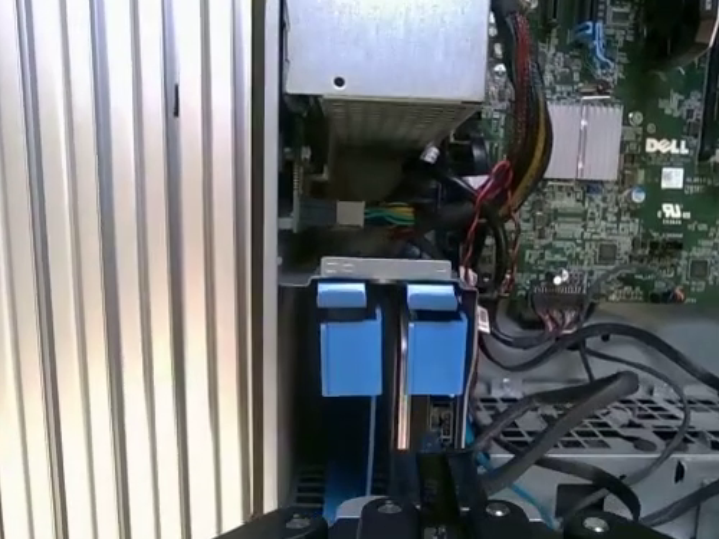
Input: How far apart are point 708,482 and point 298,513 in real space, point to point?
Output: about 24.5 cm
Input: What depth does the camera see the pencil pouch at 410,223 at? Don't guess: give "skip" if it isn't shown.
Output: skip
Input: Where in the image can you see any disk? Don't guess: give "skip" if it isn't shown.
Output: 437,360
